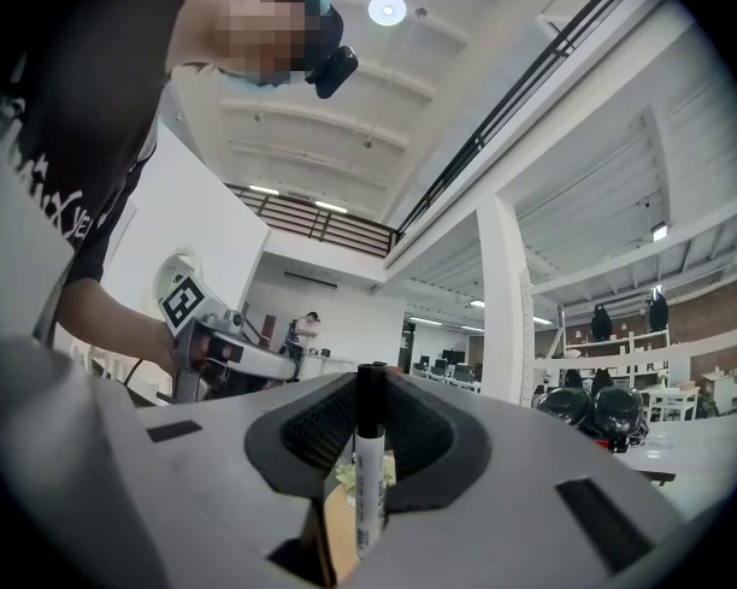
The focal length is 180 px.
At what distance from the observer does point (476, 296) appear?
3.799m

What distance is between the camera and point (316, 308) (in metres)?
4.155

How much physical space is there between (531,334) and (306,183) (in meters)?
7.104

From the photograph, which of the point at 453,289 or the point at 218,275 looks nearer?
the point at 218,275

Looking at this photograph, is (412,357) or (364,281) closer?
(364,281)

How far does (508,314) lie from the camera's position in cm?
91.0

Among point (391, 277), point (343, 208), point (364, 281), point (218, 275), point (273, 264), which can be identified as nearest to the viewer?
point (218, 275)

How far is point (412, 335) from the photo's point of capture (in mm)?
5486

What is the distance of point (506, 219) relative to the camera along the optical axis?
108.7 cm

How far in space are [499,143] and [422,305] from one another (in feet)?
14.542

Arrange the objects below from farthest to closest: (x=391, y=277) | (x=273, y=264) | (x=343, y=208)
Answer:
(x=343, y=208) → (x=273, y=264) → (x=391, y=277)

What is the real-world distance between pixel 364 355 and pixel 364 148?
5432mm

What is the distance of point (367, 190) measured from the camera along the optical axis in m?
5.572

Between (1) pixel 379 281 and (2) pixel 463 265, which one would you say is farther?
(1) pixel 379 281

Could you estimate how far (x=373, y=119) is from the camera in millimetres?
3355

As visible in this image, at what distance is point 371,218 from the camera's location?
6.759m

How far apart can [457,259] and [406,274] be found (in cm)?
83.9

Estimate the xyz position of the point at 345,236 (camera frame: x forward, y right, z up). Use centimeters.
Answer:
(354.4, -47.4, 116.2)

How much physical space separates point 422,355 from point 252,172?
871.3 centimetres

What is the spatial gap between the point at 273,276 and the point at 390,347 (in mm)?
3317

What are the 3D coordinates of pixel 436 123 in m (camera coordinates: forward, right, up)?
(2.551, 1.293, 3.252)

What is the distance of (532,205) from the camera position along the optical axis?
1.306 meters

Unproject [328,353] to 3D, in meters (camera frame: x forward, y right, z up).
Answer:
(3.789, -0.867, -1.273)
